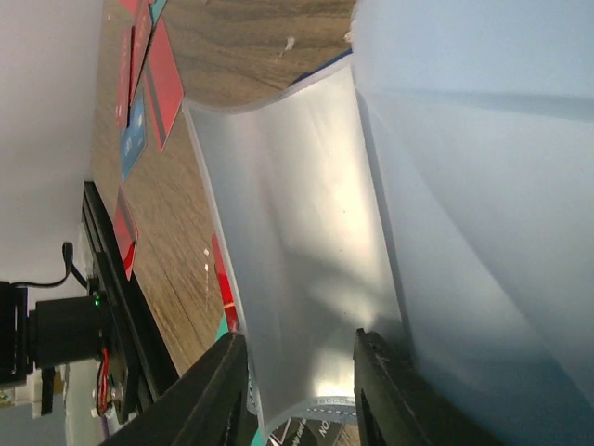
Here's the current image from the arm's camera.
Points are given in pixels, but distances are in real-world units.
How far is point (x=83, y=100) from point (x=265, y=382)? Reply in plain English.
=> 572 mm or so.
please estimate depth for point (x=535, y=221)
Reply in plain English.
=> It's roughly 68 mm from the lens.
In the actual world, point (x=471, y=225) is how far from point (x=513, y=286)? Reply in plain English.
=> Roughly 15 mm in a straight line.
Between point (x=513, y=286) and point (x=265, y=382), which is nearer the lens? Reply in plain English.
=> It looks like point (x=513, y=286) is nearer.
